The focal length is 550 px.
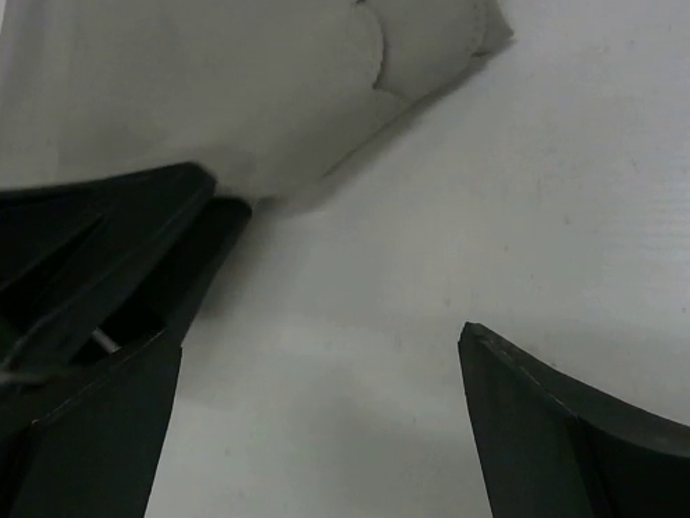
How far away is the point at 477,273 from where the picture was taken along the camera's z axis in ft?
0.607

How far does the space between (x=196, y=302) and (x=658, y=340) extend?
0.531ft

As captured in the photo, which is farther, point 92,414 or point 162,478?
point 162,478

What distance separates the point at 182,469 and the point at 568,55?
24.7 cm

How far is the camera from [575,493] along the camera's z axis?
78mm

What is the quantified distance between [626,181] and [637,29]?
4.4 cm

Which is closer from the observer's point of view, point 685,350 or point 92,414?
point 92,414

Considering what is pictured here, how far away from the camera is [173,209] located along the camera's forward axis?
0.604 ft

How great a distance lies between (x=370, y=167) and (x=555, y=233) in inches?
2.94

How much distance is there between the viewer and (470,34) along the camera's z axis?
0.620 ft

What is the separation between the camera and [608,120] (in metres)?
0.164

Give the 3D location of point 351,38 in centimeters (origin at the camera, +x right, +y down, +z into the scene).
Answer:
(0.2, -8.0, 20.0)

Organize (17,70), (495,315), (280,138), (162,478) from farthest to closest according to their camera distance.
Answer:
(17,70), (162,478), (280,138), (495,315)

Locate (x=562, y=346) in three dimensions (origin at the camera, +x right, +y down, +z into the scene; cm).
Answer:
(6.7, 2.7, 16.8)

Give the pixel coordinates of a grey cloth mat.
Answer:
[239,55]

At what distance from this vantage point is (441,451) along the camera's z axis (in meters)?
0.190

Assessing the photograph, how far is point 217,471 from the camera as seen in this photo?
0.257m

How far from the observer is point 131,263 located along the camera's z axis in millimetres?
177
